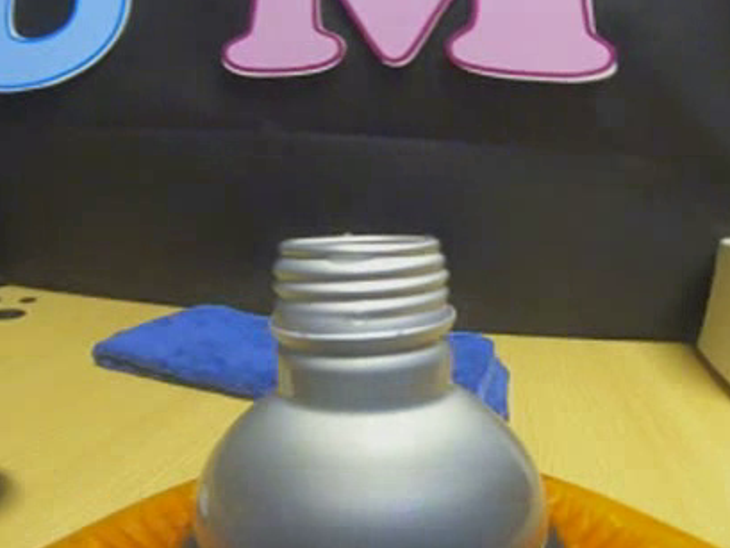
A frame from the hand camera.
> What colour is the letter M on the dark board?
The letter M is pink with a darker pink outline.
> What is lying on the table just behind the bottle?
A folded blue cloth is lying on the table behind the bottle.
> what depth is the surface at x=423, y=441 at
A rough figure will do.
The surface at x=423, y=441 lies at roughly 8 cm from the camera.
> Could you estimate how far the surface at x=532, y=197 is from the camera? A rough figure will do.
The surface at x=532, y=197 appears at a camera distance of 54 cm.
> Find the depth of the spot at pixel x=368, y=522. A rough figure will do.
The depth of the spot at pixel x=368, y=522 is 7 cm.
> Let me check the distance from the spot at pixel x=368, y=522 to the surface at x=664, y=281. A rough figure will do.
The vector from the spot at pixel x=368, y=522 to the surface at x=664, y=281 has a length of 57 cm.
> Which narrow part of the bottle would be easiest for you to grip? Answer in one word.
Neck
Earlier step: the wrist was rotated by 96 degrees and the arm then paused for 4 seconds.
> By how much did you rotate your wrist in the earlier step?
96 degrees
